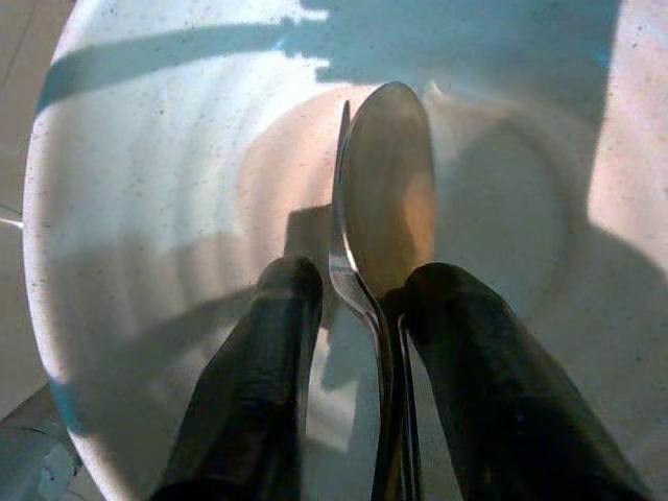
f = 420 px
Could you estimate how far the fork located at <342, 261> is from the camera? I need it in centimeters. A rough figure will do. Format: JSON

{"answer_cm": 10}

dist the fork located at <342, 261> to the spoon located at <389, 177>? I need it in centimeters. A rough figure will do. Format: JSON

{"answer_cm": 3}

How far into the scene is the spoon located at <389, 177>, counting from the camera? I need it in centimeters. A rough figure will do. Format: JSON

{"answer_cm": 12}

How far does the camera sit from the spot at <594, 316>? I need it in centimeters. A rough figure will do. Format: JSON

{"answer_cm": 12}

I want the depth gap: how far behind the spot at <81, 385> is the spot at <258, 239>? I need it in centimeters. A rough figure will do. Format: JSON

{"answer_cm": 3}

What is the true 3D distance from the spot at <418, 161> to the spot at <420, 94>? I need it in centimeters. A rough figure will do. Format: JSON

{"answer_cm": 2}

